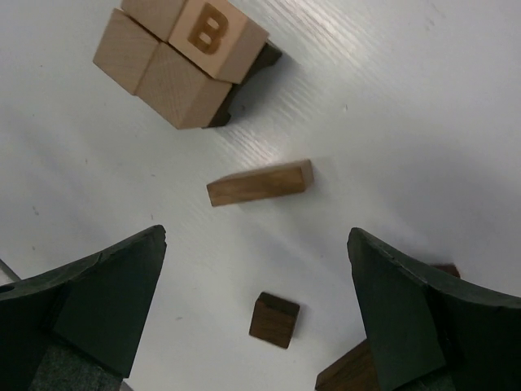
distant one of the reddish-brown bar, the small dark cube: the small dark cube
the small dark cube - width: 1.2 inches
